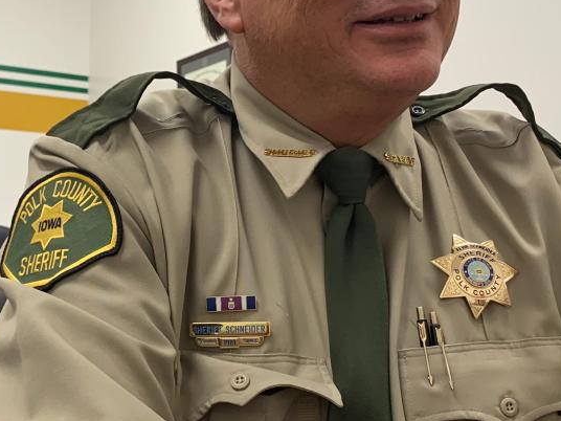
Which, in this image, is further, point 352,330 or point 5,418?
point 352,330

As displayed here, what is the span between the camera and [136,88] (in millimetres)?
1001

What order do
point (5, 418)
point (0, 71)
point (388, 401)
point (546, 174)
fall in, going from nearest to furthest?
1. point (5, 418)
2. point (388, 401)
3. point (546, 174)
4. point (0, 71)

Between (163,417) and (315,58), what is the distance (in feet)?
1.34

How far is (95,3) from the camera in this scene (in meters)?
5.00

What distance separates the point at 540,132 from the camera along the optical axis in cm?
117

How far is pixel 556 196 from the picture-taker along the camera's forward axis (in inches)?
43.3

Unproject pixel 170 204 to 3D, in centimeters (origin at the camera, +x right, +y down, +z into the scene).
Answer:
(-11, -1, 93)

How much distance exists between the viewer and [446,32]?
105cm

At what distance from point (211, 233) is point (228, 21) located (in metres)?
0.30

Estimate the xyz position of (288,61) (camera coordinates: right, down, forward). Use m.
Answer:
(0.01, -0.16, 1.02)

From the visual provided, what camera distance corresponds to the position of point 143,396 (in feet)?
2.65

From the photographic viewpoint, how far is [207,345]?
92cm

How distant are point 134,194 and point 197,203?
8 cm

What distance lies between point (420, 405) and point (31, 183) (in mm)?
447

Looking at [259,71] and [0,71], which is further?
[0,71]

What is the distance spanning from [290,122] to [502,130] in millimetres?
299

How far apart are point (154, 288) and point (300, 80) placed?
30 cm

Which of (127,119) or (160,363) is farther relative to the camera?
(127,119)

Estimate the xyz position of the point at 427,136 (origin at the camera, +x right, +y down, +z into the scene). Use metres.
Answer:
(0.18, -0.09, 1.15)

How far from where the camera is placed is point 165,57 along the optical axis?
14.3ft

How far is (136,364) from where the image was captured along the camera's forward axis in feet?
2.62

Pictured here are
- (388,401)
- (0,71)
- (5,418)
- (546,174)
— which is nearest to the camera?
(5,418)
